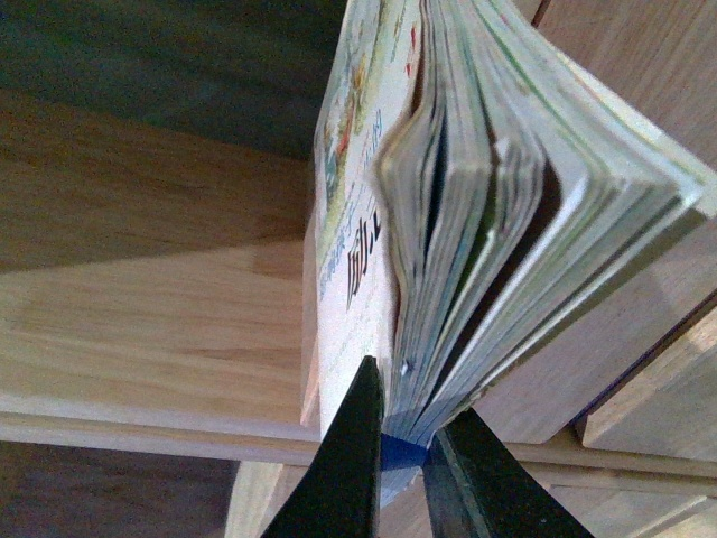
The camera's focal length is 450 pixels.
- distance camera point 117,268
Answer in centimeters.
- approx. 26.3 centimeters
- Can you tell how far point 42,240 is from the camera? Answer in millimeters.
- approx. 262 millimeters
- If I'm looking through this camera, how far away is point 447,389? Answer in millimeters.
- approx. 76 millimeters
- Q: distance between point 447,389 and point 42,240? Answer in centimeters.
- approx. 27.8 centimeters
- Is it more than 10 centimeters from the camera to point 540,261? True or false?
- false
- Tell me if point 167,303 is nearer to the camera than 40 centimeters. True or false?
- true
